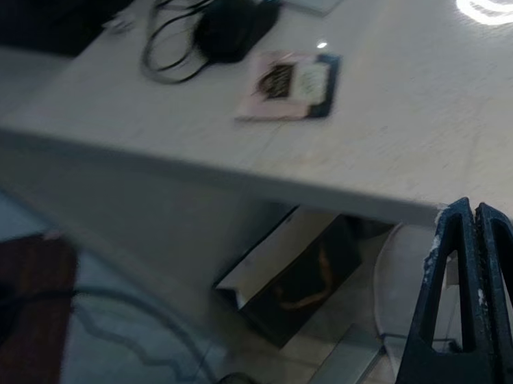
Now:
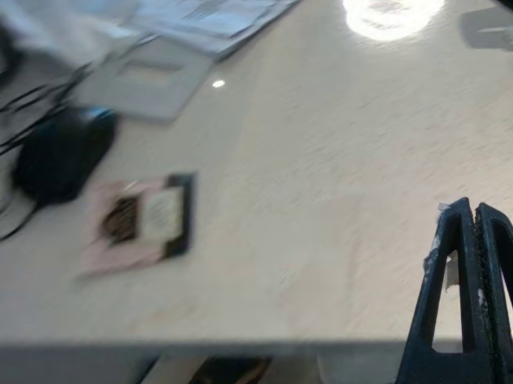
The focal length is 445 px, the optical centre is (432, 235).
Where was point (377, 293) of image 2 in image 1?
[491, 178]
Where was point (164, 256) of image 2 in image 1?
[308, 116]
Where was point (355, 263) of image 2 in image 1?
[475, 150]
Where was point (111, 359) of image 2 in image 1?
[251, 190]
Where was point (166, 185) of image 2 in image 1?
[317, 60]
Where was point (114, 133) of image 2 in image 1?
[278, 15]
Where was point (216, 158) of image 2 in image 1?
[360, 48]
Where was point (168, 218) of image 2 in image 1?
[316, 86]
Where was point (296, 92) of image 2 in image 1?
[438, 6]
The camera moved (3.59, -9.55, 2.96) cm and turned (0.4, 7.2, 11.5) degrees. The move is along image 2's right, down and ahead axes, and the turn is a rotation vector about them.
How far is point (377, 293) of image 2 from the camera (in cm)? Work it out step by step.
Match in image 1: (491, 178)
Lens distortion: small
Corrected for the turn = (491, 178) rotated by (-0.4, -7.2, -11.5) degrees = (423, 177)
Parallax in y = 177 − 293 = -116 px
Pixels from centre = 177 − 235 = -58 px
Depth = (focal length × move down − pixels from centre × move ahead) / parallax = (445 × (-9.55) − (-58) × 2.96) / (-116) = (-4249.75 − (-171.68)) / (-116) = -4078.07 / (-116) = 35.2 cm
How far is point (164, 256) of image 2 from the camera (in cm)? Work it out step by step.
Match in image 1: (308, 116)
Lens distortion: small
Corrected for the turn = (308, 116) rotated by (-0.4, -7.2, -11.5) degrees = (223, 148)
Parallax in y = 148 − 256 = -108 px
Pixels from centre = 148 − 235 = -87 px
Depth = (focal length × move down − pixels from centre × move ahead) / parallax = (445 × (-9.55) − (-87) × 2.96) / (-108) = (-4249.75 − (-257.52)) / (-108) = -3992.23 / (-108) = 37.0 cm
